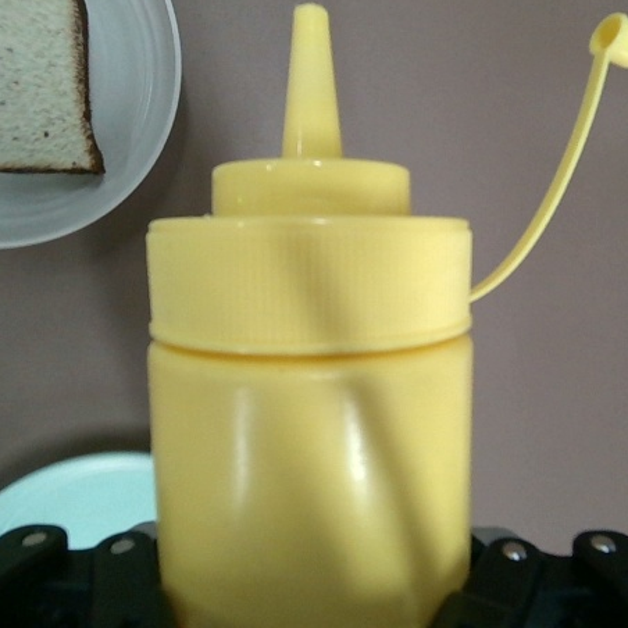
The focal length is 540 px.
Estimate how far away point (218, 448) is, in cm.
8.2
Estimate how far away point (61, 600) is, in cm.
9.6
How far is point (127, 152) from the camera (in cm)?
29.1
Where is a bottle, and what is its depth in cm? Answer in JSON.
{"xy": [309, 357], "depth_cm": 7.8}
